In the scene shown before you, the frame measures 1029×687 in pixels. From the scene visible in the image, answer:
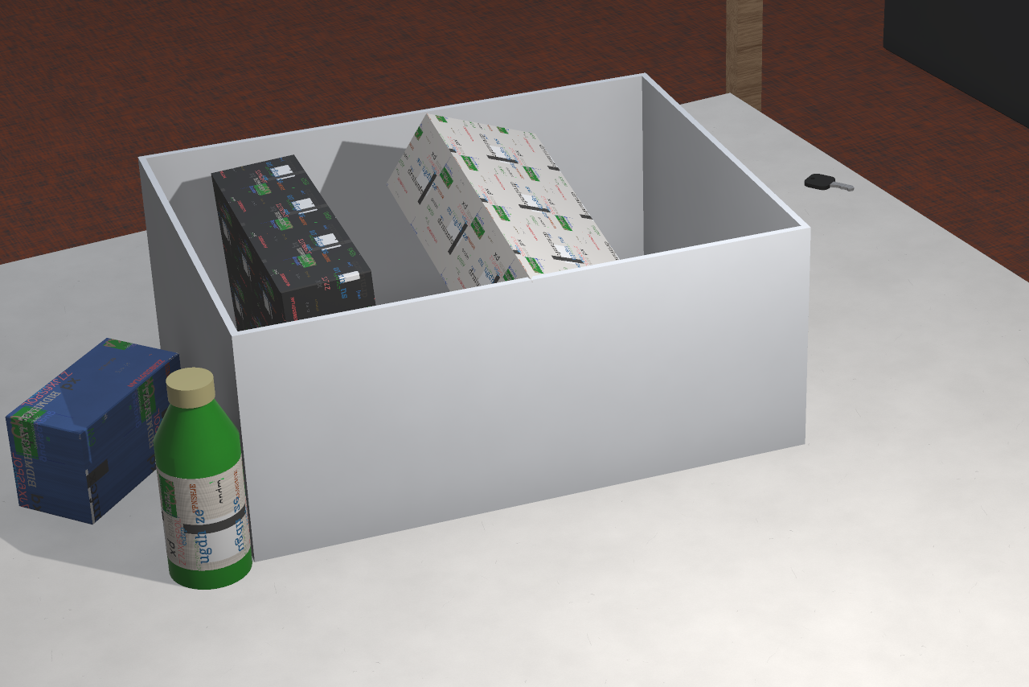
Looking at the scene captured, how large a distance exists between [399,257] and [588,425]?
0.980ft

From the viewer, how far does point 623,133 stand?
189.9 cm

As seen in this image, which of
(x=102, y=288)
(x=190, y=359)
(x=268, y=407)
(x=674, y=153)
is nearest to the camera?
(x=268, y=407)

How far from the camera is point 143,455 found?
1698 millimetres

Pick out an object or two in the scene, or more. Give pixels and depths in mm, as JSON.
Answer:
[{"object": "box", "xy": [492, 204], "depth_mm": 1637}, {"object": "key", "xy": [825, 183], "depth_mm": 2092}]

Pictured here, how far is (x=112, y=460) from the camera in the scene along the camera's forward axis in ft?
5.453

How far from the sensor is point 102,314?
193.0 cm

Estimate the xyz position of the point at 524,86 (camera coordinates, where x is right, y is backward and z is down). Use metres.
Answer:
(0.017, -4.136, -0.438)

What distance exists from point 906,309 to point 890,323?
0.028m

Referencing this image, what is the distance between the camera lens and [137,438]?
1687 mm

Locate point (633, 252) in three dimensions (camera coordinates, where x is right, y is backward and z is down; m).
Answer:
(0.096, -1.952, -0.073)

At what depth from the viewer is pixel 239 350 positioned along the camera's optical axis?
1.534m

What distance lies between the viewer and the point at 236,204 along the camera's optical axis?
1.710m

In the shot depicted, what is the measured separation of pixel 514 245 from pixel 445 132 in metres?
0.123

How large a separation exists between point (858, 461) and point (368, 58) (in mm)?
2691

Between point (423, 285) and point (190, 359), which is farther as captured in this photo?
point (423, 285)

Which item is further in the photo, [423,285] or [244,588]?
[423,285]

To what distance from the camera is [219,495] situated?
61.12 inches
